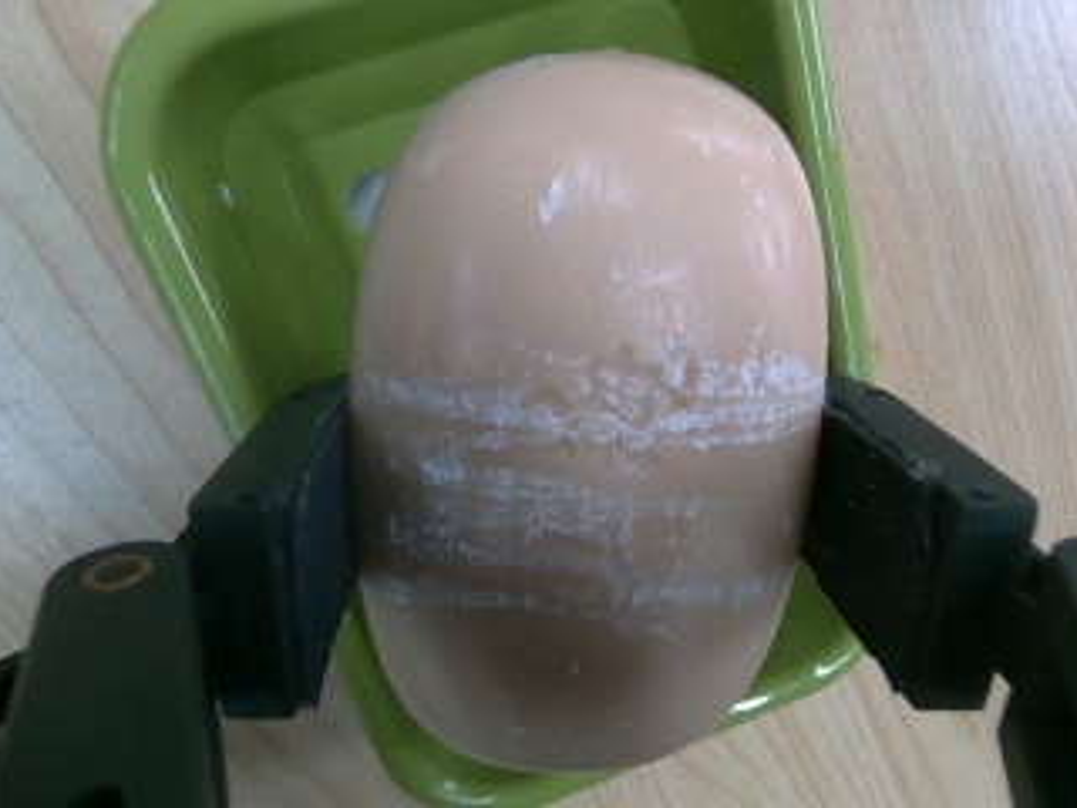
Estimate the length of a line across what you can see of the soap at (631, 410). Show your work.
Physical span ~ 5.1 cm
Opposite edges: (355, 410), (819, 410)
Span in the image = 819 - 355 = 464 px
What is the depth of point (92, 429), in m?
0.126
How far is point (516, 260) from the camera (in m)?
0.070
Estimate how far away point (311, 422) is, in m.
0.079
